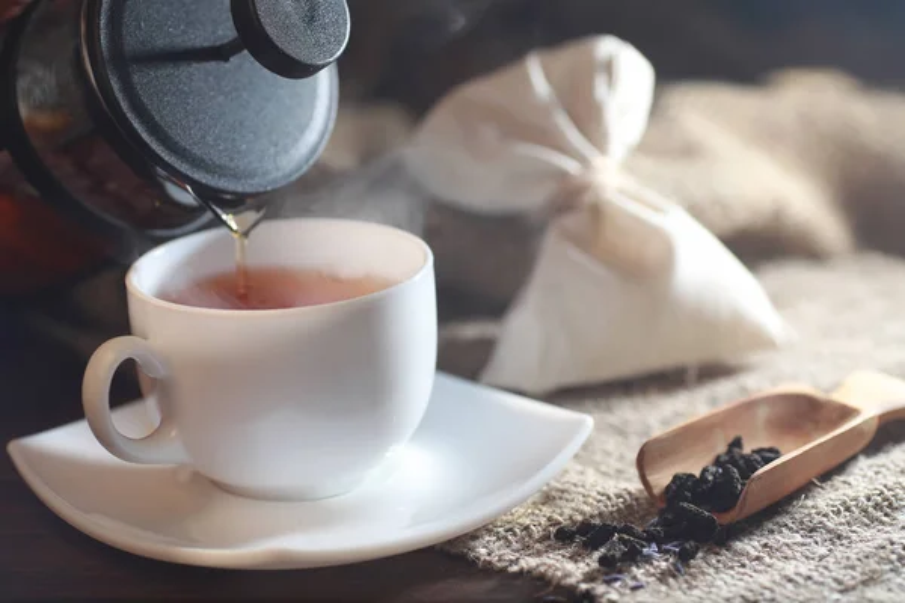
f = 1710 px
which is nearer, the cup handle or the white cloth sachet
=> the cup handle
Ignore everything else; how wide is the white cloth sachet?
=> 3.5in
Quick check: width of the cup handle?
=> 1.0in
